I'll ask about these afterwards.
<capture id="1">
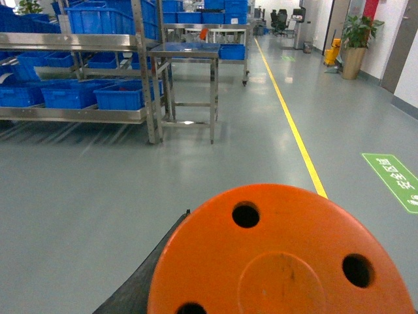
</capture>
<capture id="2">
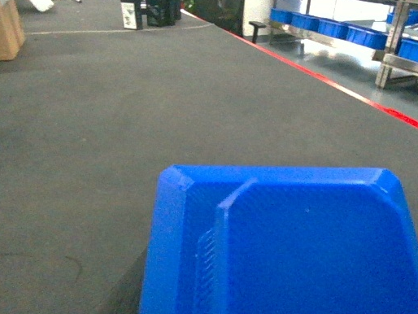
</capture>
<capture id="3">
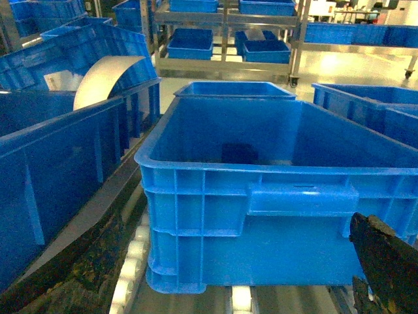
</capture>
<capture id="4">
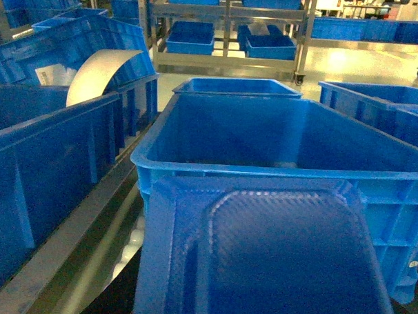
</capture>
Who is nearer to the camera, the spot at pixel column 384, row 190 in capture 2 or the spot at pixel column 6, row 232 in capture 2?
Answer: the spot at pixel column 384, row 190 in capture 2
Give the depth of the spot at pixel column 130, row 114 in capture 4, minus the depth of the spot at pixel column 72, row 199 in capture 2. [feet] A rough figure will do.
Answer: 1 foot
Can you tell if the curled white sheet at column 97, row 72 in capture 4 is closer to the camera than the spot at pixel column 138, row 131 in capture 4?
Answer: yes
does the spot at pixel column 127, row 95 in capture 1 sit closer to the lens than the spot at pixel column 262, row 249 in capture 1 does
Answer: no
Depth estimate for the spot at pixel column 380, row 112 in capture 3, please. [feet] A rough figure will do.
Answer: ~2 feet
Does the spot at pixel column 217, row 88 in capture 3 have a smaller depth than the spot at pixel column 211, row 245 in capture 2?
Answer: no
